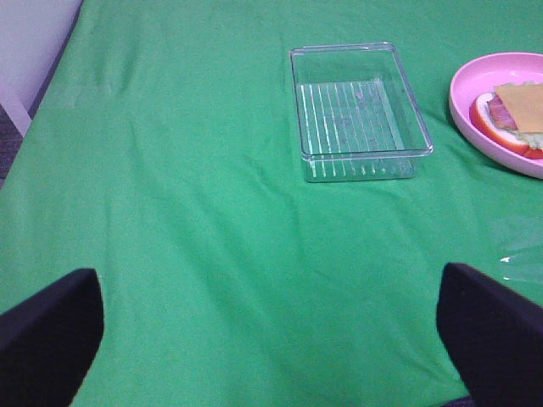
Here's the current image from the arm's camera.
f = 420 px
How far from the camera would you say the spot at (188, 294) is? Measure in millimeters. Roughly is fine.
~381 millimeters
Could you figure out which of the spot at (534, 248) and the spot at (321, 59) is farther away?
the spot at (321, 59)
Hey, which is nearer the camera, the spot at (391, 365) or the spot at (209, 231)?
the spot at (391, 365)
What is the depth value of the spot at (395, 271)? Measure in millimeters. Roughly is fine.
~390 millimeters
What is the distance between the camera and the spot at (507, 203)? Measure in millimeters. Roughly is fine.
~437 millimeters
Say how far the spot at (534, 248) is from the spot at (321, 59). Measure in millimeters. Roughly is fine.
~327 millimeters
